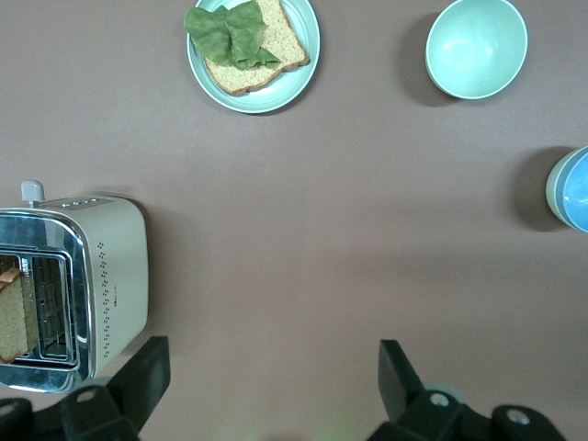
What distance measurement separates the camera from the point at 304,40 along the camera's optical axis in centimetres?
53.1

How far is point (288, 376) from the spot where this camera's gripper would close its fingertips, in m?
0.523

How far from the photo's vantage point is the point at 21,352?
0.452 m

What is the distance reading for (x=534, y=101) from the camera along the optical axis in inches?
21.14

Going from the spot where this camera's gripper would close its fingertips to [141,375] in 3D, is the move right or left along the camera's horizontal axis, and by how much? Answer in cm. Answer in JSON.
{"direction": "left", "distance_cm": 4.4}

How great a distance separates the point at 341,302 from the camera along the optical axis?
61.1cm

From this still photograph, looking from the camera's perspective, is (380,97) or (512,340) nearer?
(380,97)

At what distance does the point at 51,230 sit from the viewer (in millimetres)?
427

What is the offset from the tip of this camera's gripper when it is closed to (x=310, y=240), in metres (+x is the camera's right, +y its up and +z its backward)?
(0.032, 0.036, -0.430)

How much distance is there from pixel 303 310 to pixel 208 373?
0.710 feet

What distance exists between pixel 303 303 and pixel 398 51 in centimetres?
42.9

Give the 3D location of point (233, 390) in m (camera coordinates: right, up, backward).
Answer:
(-0.116, -0.307, -0.654)

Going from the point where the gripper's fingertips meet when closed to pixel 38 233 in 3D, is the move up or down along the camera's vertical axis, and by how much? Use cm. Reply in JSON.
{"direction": "up", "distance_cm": 5.1}

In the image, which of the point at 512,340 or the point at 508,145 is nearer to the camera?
the point at 508,145

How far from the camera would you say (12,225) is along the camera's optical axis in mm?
424

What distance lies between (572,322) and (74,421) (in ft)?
2.412

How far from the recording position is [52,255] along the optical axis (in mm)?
432

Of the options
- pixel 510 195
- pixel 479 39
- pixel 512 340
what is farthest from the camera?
pixel 512 340

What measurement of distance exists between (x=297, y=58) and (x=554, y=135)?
0.412 metres

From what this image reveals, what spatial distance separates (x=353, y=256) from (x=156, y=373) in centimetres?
48.1

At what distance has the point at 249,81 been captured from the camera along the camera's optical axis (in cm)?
53.2

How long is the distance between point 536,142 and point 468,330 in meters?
0.324

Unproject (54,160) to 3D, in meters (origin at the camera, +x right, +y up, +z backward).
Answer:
(-0.405, 0.107, -0.591)

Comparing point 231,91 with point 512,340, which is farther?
point 512,340

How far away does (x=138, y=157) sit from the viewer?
58.4 cm

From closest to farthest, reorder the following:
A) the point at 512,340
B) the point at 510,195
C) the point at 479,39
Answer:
the point at 479,39
the point at 510,195
the point at 512,340

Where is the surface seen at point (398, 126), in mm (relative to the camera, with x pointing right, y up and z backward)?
(158, 153, -554)
